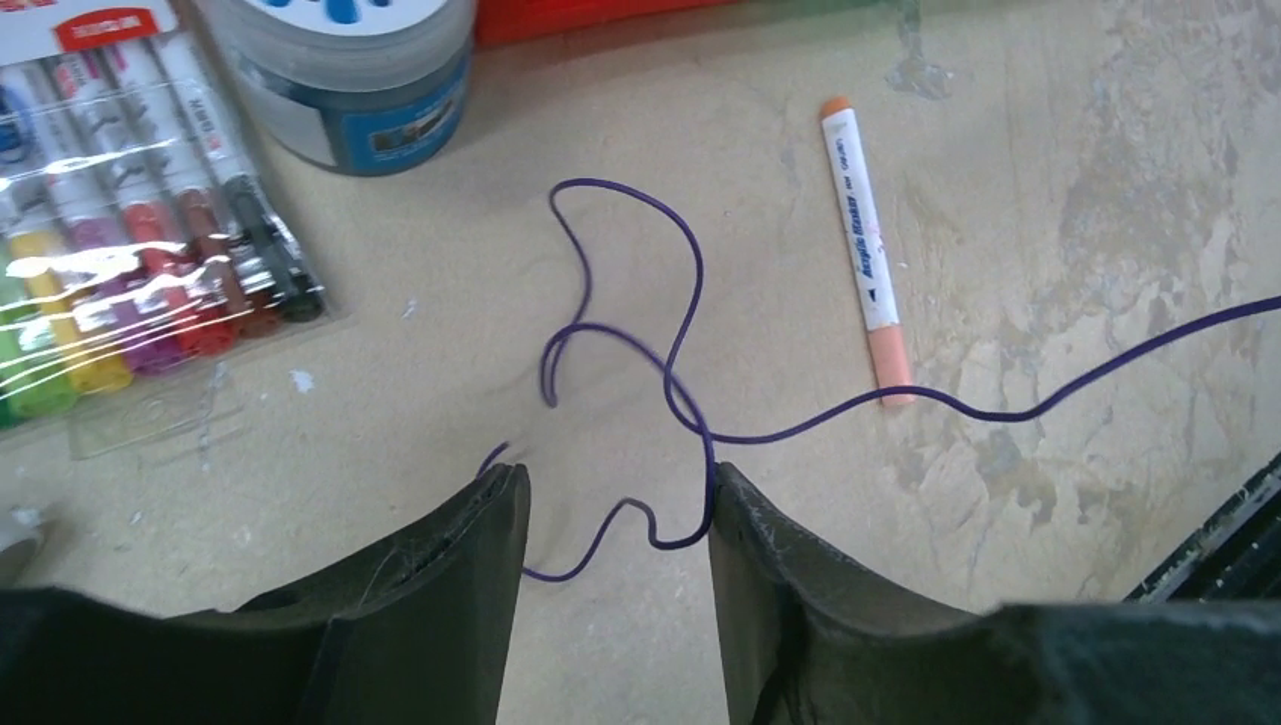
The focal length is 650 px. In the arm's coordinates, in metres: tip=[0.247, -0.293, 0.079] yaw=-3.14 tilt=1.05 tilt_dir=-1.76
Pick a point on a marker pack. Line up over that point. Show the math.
Marker pack: at (157, 275)
Where the gripper would land: (560, 482)
Gap right in the image ≈ -0.112 m
Gap up in the image ≈ 0.051 m
Image right, in the arm's axes = (cos(yaw), sin(yaw)) = (cos(-3.14), sin(-3.14)) = (-1.000, -0.002)
Image up, in the arm's axes = (-sin(yaw), cos(yaw)) = (0.002, -1.000)
Move = gap right × image right + gap up × image up = -0.112 × (-1.000, -0.002) + 0.051 × (0.002, -1.000) = (0.112, -0.051) m
Goal = tip + move = (0.247, -0.293) + (0.112, -0.051) = (0.359, -0.344) m
Length of the move = √(0.112² + (-0.051)²) = 0.123 m
Lined up to begin with (within 0.02 m)? 0.123 ≥ 0.02, so no
